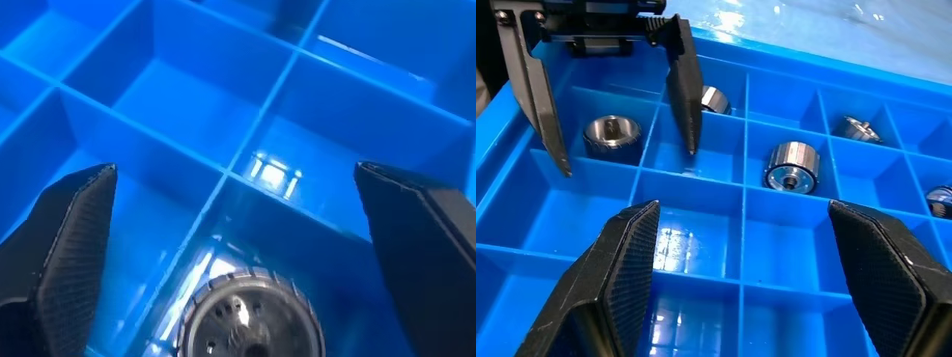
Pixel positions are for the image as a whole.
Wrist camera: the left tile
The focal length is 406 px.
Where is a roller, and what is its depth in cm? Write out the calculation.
Location: (250, 335)
Edges: (177, 326), (320, 326)
Apparent size = 320 - 177 = 143 px
Real size: about 3.5 cm
Distance from the camera = focal length * real size / apparent size = 406 * 3.5 / 143 = 9.9 cm
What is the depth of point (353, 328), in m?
0.114
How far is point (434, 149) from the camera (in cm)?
12.5
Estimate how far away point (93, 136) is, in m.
0.129
